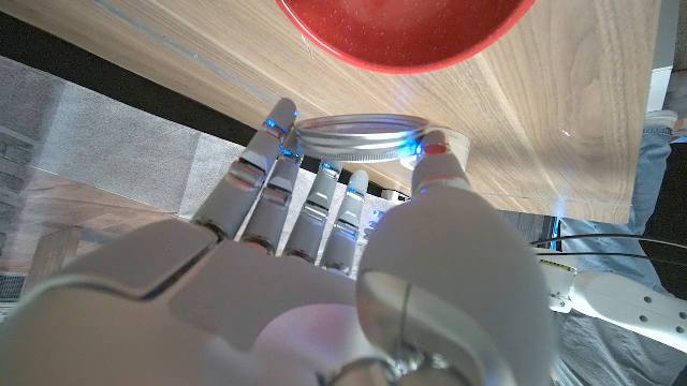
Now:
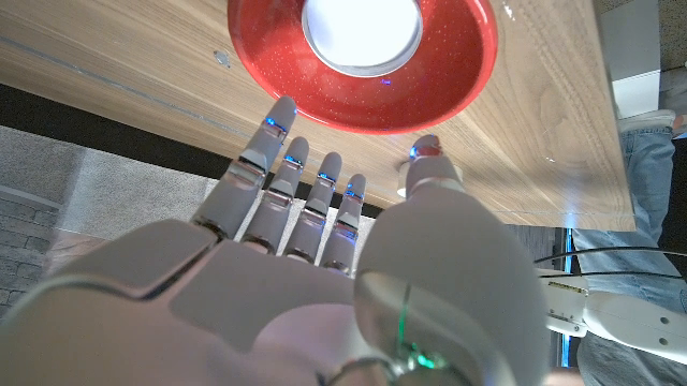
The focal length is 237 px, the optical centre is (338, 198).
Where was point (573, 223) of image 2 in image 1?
[566, 211]
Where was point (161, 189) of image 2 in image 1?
[149, 137]
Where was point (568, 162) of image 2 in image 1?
[583, 137]
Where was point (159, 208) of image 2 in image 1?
[146, 158]
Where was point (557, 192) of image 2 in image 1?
[562, 174]
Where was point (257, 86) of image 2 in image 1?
[260, 13]
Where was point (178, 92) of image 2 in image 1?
[170, 18]
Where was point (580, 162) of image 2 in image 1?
[596, 137]
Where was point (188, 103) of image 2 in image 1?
[181, 35]
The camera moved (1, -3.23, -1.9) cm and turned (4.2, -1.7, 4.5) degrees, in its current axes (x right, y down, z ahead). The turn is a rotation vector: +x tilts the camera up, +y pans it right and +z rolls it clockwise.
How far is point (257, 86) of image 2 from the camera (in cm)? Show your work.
Match in image 1: (260, 13)
Lens distortion: small, but non-square pixels can throw off triangulation
Estimated depth ≈ 29.7 cm
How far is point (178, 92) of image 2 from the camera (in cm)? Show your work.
Match in image 1: (170, 18)
Lens distortion: small, but non-square pixels can throw off triangulation
Estimated depth ≈ 35.1 cm
